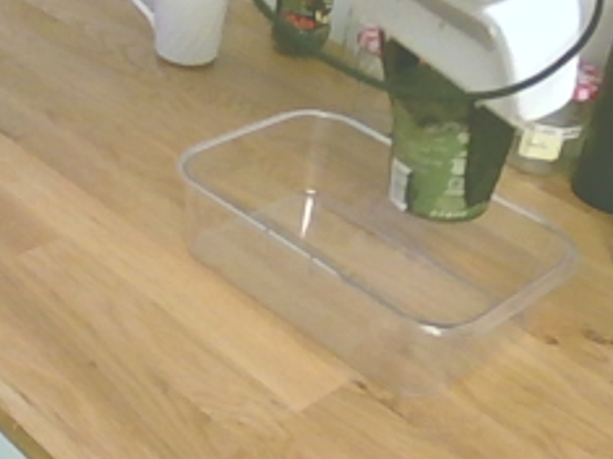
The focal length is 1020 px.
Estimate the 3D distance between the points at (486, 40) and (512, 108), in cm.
4.0
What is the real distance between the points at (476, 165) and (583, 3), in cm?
13.5
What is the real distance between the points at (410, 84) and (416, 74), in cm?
0.8
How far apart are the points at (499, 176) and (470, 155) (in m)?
0.029
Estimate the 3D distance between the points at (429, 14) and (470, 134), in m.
0.080
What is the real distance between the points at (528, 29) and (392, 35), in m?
0.157
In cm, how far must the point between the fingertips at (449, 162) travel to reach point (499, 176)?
4.9
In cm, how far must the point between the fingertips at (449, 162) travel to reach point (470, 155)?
5.6
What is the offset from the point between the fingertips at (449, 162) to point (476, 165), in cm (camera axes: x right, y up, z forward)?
0.2, -1.0, -5.6
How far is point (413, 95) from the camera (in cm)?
70.2
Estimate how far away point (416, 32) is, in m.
0.632
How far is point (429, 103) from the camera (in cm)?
71.3
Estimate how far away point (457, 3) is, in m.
0.581
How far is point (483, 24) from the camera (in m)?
0.566
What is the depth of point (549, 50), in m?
0.540
